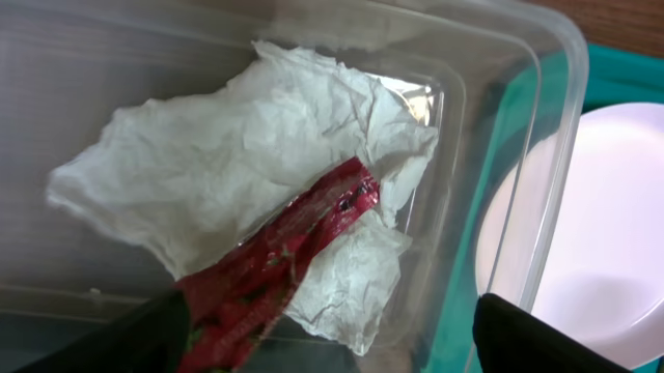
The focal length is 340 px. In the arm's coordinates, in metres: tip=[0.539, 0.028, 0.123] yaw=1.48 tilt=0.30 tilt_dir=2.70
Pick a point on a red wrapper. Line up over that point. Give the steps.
Red wrapper: at (239, 293)
Spot straight below the gripper: (314, 226)
Offset right in the picture ~ -0.038 m
Offset up in the picture ~ -0.034 m
Picture right, in the arm's axes = (cos(yaw), sin(yaw)) = (cos(1.48), sin(1.48)) = (0.091, 0.996)
Picture up, in the arm's axes = (-sin(yaw), cos(yaw)) = (-0.996, 0.091)
Move = offset right * picture right + offset up * picture up = -0.038 * (0.091, 0.996) + (-0.034) * (-0.996, 0.091) = (0.030, -0.041) m
Goal = tip + move = (0.539, 0.028) + (0.030, -0.041) = (0.569, -0.013) m
Length of the move = sqrt(0.030**2 + (-0.041)**2) = 0.051 m
Lined up before the move (within 0.02 m)? 0.051 >= 0.02, so no
